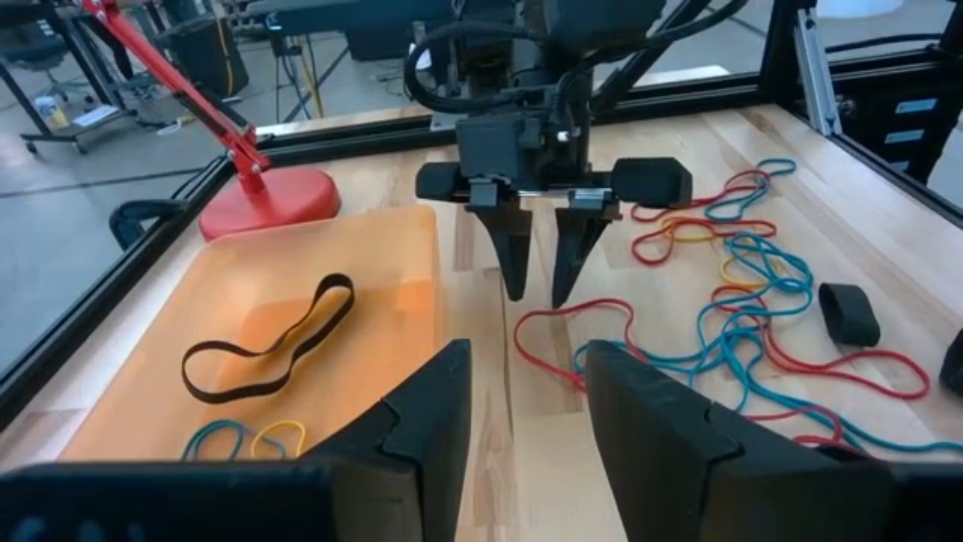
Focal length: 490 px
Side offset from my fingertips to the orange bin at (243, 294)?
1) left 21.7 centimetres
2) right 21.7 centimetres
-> 1)
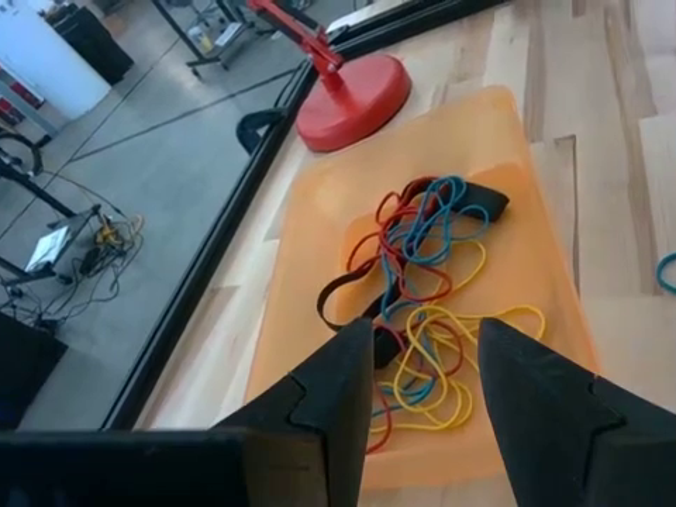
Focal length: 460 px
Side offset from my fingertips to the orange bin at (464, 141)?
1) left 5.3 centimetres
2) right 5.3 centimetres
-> 2)
